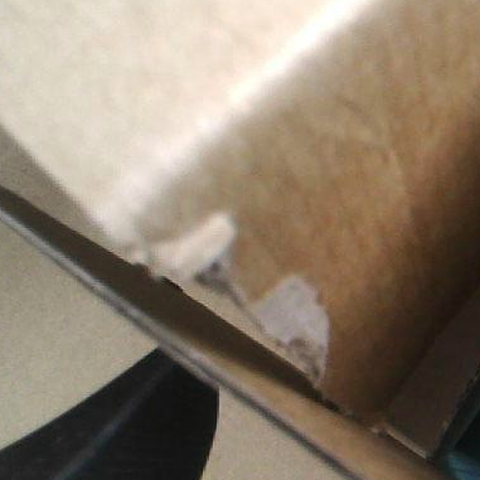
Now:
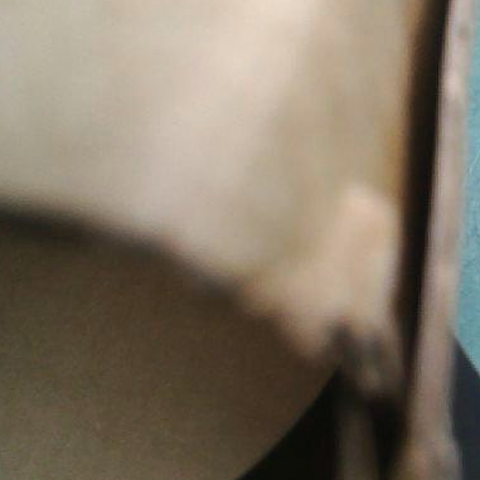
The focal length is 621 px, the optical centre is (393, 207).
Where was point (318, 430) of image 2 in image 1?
on the gripper
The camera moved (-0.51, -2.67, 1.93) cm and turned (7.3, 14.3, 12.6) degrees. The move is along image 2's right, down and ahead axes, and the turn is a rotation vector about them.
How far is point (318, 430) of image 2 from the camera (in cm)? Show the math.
Same point in image 1: it moves with the camera, so can't triangulate
Depth by eye ≈ 8.2 cm
